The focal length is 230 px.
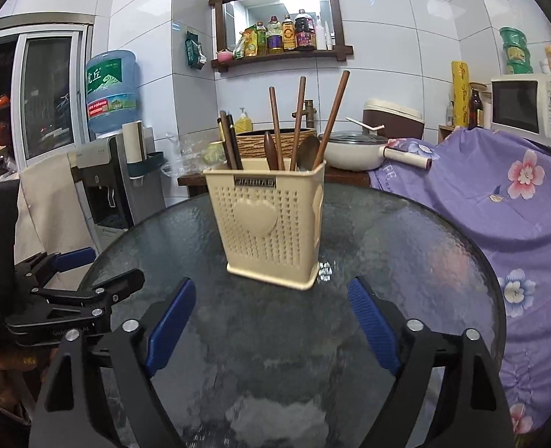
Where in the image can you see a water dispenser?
[112, 177]

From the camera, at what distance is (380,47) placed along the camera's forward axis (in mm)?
833

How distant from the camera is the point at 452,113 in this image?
2.686ft

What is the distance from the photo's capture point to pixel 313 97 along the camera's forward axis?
1061mm

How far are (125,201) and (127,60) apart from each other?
654 millimetres

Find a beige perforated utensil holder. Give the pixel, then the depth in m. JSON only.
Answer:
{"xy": [271, 225], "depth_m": 0.263}

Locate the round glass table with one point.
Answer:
[400, 258]

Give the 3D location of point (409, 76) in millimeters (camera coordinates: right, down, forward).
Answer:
(722, -774, 863)

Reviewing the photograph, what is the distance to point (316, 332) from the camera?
228mm

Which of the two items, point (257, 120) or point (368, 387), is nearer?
point (368, 387)

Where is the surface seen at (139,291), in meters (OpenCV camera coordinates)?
(-0.210, 0.107, 0.297)

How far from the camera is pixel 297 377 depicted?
180 mm

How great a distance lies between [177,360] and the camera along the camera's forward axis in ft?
0.641

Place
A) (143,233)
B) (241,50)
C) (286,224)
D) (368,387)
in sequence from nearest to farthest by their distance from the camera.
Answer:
(368,387) → (286,224) → (143,233) → (241,50)

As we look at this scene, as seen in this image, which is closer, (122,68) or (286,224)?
(286,224)

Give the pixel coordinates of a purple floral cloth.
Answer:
(494, 199)

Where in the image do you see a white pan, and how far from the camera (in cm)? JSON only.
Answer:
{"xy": [352, 149], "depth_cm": 72.7}

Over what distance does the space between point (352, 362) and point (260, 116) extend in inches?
48.77

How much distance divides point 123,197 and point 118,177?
0.092 meters

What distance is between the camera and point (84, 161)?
73.6 cm

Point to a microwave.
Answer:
[527,103]

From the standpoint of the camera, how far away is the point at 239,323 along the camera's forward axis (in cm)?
24.9

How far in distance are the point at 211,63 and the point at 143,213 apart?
0.915 m
